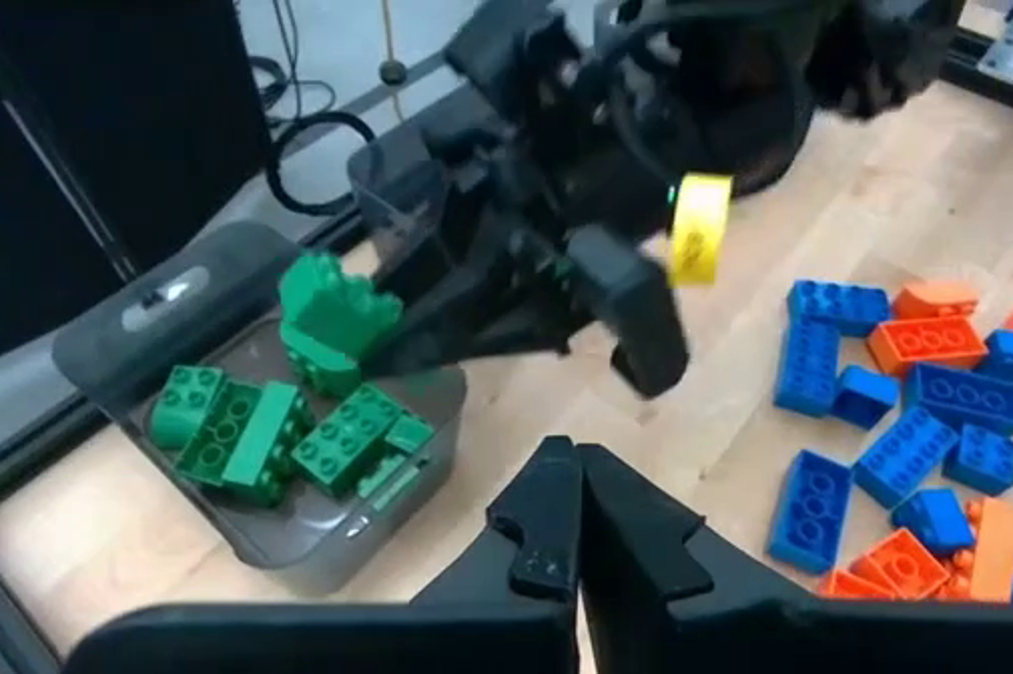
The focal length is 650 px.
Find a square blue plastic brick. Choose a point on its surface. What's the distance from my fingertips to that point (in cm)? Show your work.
Where the fingertips would meet: at (571, 481), depth: about 11.0 cm
Square blue plastic brick: at (807, 534), depth: about 36.0 cm
Forward = object depth - fingertip depth = 36.0 - 11.0 = 25.0 cm
Right of the fingertips: about 15.5 cm
Down from the fingertips: about 7.4 cm
Straight-line distance = sqrt(forward^2 + right^2 + down^2) = sqrt(25.0^2 + 15.5^2 + 7.4^2) = 30.3 cm
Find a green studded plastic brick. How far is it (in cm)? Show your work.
Pixel: (195, 382)
Edge pixels: (160, 394), (205, 416)
Apparent span = sqrt((205 - 160)^2 + (416 - 394)^2) = 50 px
Actual span: about 3.1 cm
Distance from the camera = focal length * actual span / apparent span = 650 * 3.1 / 50 = 40.3 cm
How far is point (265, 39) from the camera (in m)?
2.116
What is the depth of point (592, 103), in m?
0.227
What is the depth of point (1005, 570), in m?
0.338
